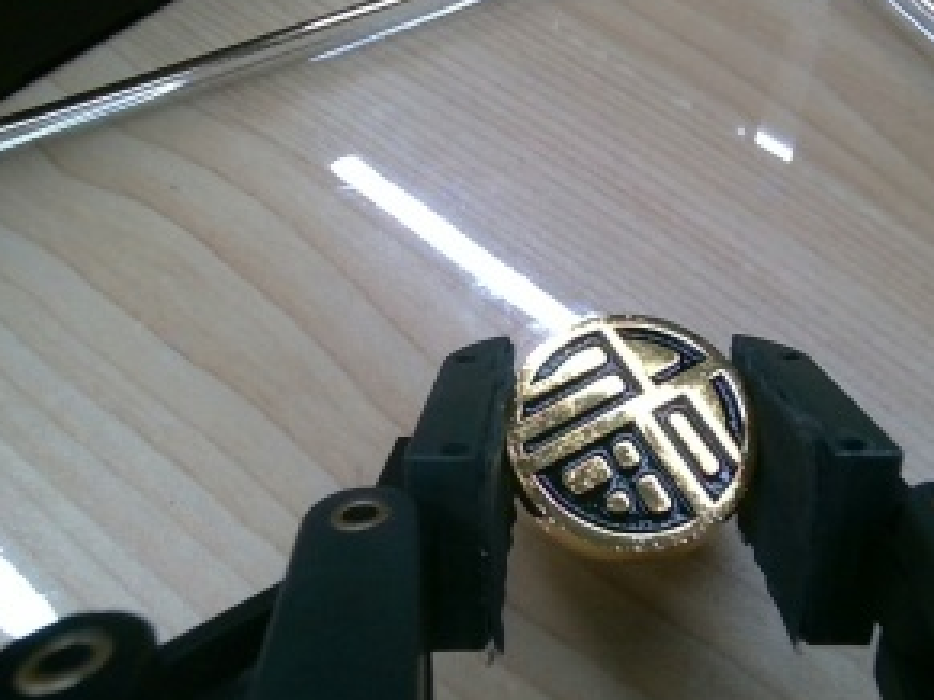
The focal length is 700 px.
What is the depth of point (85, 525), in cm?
11.4
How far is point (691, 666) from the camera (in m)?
0.107
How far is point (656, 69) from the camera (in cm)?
16.5
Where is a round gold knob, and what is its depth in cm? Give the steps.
Position in the image: (630, 435)
Edges: (630, 316), (630, 553)
Apparent size = 553 - 316 = 237 px
True size ≈ 2.9 cm
Depth = focal length × true size / apparent size = 700 × 2.9 / 237 = 8.6 cm
